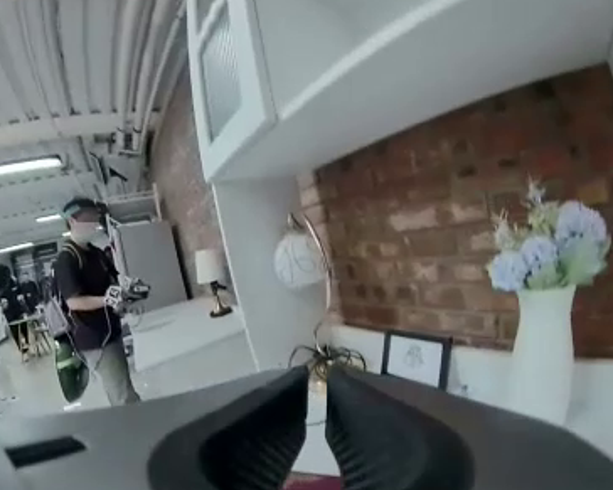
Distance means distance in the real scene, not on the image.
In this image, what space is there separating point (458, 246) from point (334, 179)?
1.226ft

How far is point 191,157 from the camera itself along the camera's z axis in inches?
68.23

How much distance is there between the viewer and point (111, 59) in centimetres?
170.6

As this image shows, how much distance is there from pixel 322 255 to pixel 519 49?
494 millimetres

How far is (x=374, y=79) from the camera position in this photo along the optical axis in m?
0.254

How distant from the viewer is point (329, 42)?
1.359 ft

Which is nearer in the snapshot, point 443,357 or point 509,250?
point 509,250

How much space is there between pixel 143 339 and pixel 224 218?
1.127 meters

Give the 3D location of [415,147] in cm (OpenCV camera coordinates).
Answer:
(22.8, -20.7, 49.2)

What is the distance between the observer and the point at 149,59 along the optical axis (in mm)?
1475

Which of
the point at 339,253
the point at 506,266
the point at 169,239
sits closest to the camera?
the point at 506,266

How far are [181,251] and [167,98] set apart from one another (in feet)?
5.057

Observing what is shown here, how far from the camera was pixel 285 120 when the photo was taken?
12.96 inches

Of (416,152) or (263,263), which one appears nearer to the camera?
(416,152)

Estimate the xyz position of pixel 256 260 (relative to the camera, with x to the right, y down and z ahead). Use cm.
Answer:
(-12.0, 3.7, 61.1)

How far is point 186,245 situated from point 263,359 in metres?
1.985

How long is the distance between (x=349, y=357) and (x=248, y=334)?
0.256 metres

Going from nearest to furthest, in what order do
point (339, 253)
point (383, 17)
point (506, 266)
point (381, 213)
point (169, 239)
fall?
point (506, 266) → point (383, 17) → point (381, 213) → point (339, 253) → point (169, 239)

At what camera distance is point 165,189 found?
2.658 metres

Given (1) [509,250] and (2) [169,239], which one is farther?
(2) [169,239]

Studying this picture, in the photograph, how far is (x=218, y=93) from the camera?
1.488 ft

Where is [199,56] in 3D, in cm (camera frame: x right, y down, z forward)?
(-25.3, -43.7, 49.1)

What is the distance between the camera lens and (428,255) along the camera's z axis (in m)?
0.522
